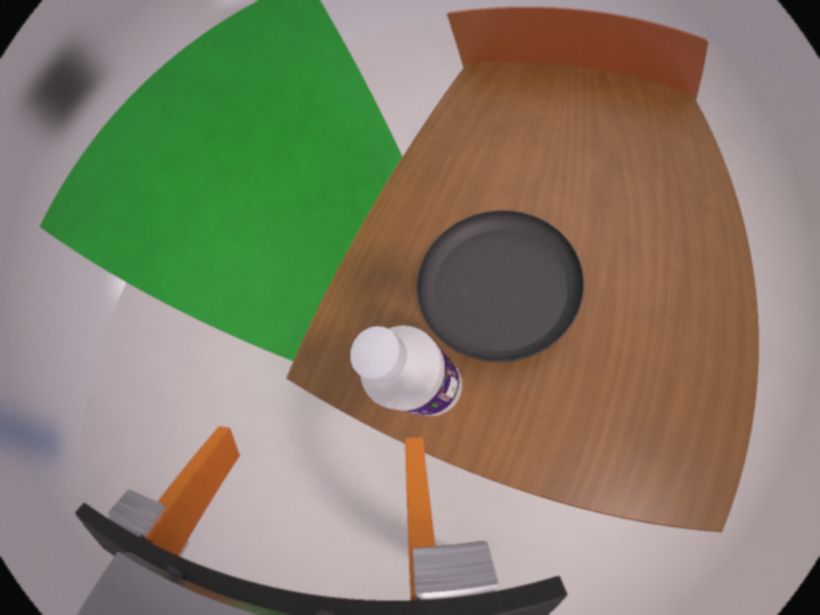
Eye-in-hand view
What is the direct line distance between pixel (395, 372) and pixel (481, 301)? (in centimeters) 14.6
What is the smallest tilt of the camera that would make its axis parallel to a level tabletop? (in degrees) 60
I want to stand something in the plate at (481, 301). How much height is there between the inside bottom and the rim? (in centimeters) 1.7
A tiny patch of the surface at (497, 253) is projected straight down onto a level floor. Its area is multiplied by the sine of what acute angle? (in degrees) 90
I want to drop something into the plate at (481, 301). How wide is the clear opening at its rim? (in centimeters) 15.9
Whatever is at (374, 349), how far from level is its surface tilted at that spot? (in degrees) 0
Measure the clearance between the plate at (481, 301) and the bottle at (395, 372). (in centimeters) 0.8
